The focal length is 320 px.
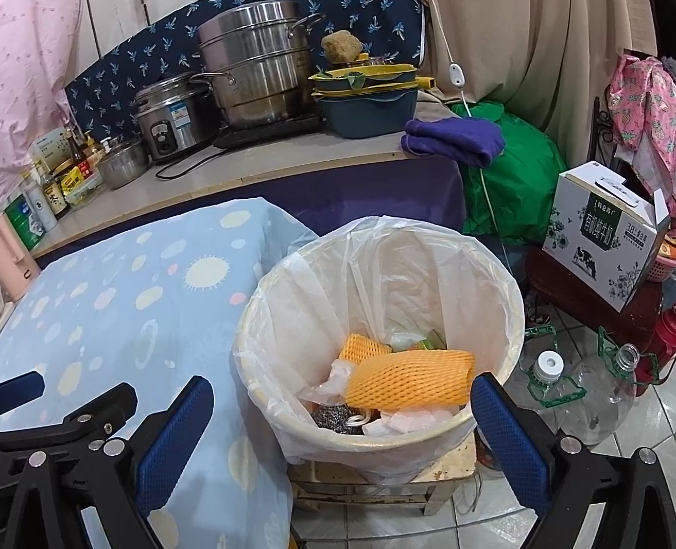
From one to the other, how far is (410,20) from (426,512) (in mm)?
1373

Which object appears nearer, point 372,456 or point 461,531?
point 372,456

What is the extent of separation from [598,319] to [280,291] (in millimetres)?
681

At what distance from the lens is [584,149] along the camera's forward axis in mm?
739

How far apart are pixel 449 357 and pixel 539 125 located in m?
1.038

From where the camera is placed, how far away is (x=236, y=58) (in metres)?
0.595

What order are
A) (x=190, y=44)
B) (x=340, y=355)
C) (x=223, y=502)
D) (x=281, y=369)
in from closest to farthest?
1. (x=223, y=502)
2. (x=281, y=369)
3. (x=340, y=355)
4. (x=190, y=44)

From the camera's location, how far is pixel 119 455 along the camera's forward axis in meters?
0.058

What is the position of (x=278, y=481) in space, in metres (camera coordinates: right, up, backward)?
(-0.062, -0.212, -0.274)

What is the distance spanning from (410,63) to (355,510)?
1.298 metres

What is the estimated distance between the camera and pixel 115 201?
0.715 metres

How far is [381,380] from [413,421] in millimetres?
52

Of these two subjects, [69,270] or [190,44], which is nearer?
[69,270]

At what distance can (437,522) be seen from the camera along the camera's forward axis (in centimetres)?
63.9

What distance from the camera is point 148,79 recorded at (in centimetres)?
87.4

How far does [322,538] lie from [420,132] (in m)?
1.002

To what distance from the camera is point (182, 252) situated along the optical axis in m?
0.445

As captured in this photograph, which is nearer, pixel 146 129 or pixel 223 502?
pixel 223 502

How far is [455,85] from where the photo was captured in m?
0.604

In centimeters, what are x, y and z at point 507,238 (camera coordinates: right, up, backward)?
(41.9, 9.4, -71.0)

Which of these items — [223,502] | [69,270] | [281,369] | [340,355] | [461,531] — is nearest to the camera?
[223,502]

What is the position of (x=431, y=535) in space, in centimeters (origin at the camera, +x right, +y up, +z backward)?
(25.0, -69.6, -61.3)

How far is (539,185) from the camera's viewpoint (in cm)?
60.9
